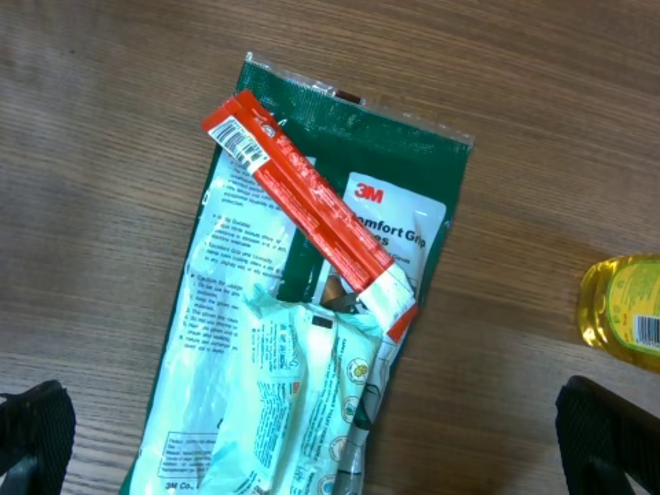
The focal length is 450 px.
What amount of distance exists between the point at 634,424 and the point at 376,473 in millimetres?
217

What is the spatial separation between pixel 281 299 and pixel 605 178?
0.718 ft

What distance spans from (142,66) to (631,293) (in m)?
0.297

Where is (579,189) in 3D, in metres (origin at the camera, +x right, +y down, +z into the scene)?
(0.158, -0.037, 0.282)

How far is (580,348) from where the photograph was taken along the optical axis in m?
0.279

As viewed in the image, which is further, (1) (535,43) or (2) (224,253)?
(1) (535,43)

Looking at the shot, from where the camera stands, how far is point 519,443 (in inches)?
10.75

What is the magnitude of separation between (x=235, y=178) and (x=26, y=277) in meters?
0.125

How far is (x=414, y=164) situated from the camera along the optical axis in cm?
26.1

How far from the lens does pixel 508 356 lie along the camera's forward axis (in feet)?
0.896

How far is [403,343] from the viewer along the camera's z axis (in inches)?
10.42

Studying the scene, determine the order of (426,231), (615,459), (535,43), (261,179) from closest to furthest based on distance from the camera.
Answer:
(615,459) → (261,179) → (426,231) → (535,43)

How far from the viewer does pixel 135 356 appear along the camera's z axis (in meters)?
0.244

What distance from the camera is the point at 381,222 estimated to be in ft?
0.815

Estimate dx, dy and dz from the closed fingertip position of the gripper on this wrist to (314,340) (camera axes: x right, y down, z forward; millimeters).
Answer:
(-6, 12, 125)

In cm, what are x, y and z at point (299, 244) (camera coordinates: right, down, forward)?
(-1.7, -0.2, 24.5)

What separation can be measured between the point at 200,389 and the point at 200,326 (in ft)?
0.105

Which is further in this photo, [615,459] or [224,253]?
[224,253]

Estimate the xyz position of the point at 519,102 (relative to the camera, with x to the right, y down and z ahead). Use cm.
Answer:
(11.8, -9.0, 27.7)

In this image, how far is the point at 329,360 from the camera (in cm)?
22.0

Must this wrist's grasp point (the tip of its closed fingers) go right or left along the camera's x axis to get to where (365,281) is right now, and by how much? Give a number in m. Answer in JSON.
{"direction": "right", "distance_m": 0.020}

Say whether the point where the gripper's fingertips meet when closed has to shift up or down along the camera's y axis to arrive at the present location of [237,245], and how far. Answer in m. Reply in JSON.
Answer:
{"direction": "up", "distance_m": 0.035}

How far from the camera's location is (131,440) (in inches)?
9.59

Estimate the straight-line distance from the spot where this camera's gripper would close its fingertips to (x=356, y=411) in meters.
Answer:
0.150

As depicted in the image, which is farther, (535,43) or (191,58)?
(535,43)

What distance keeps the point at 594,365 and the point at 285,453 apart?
0.662 ft

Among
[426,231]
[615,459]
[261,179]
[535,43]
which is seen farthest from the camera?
[535,43]
